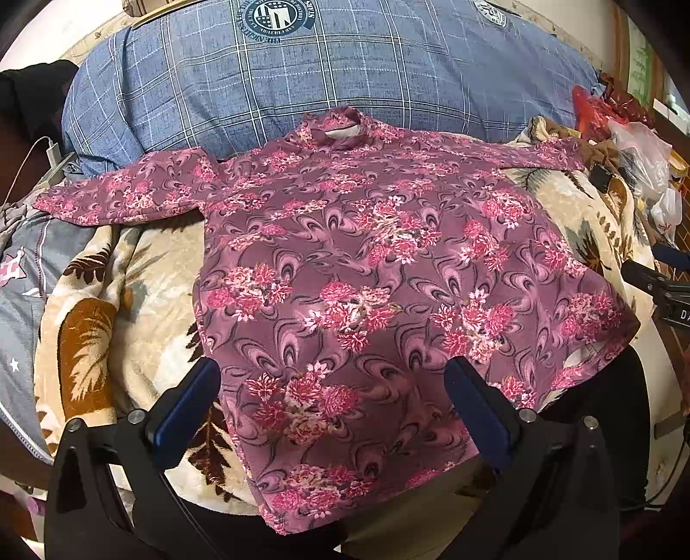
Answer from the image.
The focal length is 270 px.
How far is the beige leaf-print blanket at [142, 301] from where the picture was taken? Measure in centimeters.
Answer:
About 23 centimeters.
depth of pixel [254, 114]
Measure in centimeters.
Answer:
About 37 centimeters.
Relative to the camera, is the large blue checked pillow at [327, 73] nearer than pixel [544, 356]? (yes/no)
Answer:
No.
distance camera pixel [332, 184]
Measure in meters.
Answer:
About 0.32 meters.
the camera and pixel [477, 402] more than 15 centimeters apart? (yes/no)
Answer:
No.
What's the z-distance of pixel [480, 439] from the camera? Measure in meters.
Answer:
About 0.07 meters.
